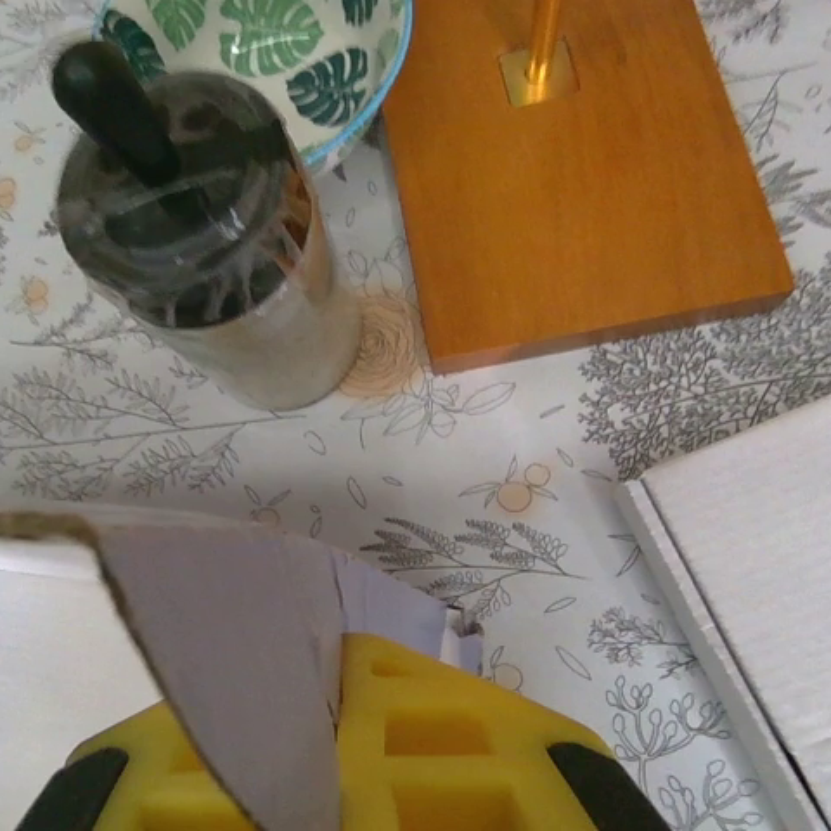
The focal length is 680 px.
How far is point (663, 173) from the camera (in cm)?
23.4
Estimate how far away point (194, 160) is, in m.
0.16
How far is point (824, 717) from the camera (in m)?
0.18
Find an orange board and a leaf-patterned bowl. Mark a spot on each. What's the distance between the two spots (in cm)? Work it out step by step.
Orange board: at (596, 215), depth ≈ 23.6 cm
Leaf-patterned bowl: at (324, 59), depth ≈ 28.1 cm
Gap across the image ≈ 12.4 cm
Depth gap = 28.1 - 23.6 = 4.5 cm
Distance = √(gap across the image² + depth gap²) = √(12.4² + 4.5²) = 13.2 cm
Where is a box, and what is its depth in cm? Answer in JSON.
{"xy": [755, 527], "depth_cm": 19.0}
